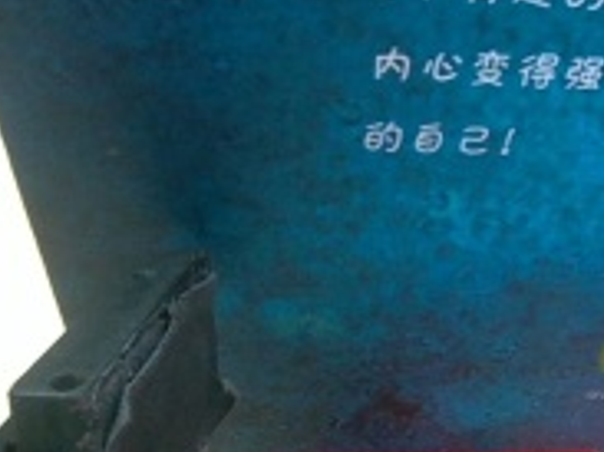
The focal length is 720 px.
In camera coordinates, the point at (x=361, y=226) has a depth of 88 millimeters.
Straight-line distance, the point at (x=374, y=268) to the point at (x=117, y=64): 39 millimeters.
In this image, the depth of the point at (x=513, y=216) is roughly 87 millimeters.
The depth of the point at (x=434, y=127) is 80 millimeters.
The point at (x=384, y=295) has a depth from the camera of 95 millimeters.
Looking through the camera, the point at (x=117, y=64) is about 76 millimeters away.
